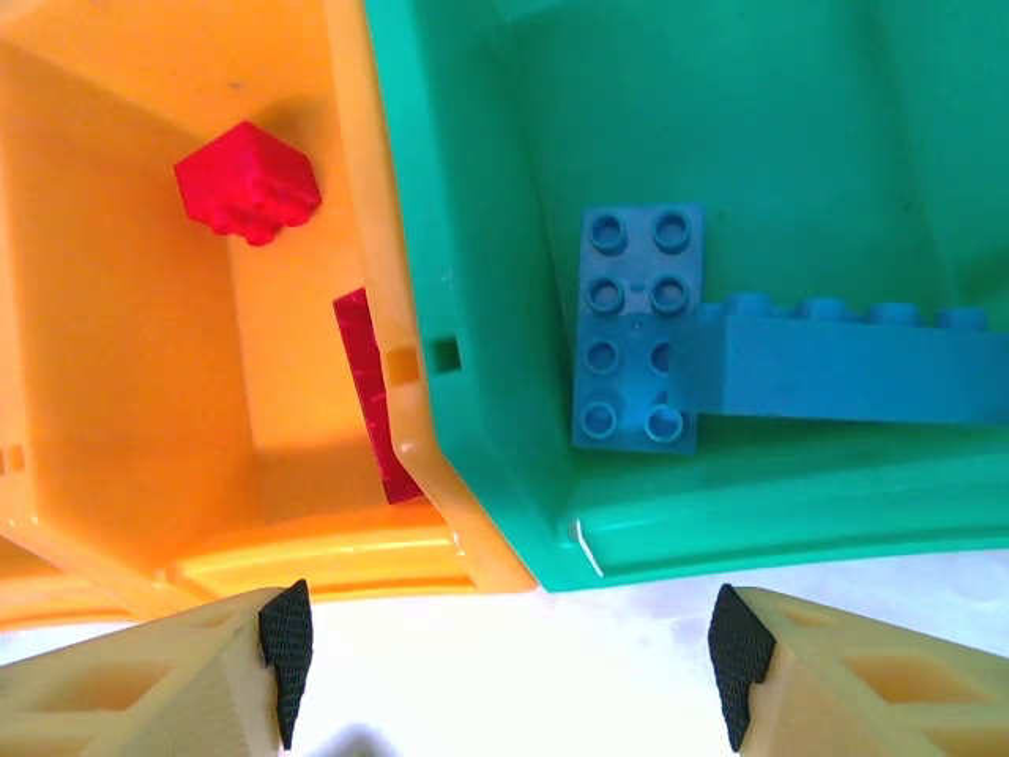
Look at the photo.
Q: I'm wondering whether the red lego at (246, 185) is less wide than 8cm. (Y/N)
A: Y
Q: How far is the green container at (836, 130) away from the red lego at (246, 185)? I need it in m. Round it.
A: 0.17m
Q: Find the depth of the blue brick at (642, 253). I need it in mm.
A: 161mm
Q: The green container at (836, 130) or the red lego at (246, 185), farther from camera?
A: The red lego
